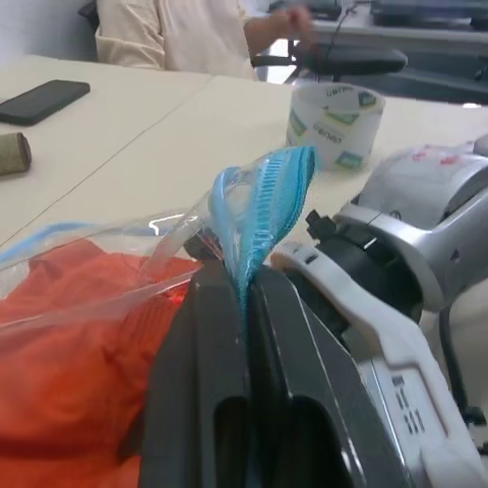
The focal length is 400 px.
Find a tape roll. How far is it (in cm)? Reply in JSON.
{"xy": [336, 117], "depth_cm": 40.1}
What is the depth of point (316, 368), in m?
0.062
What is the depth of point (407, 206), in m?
0.174
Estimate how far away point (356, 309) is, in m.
0.143
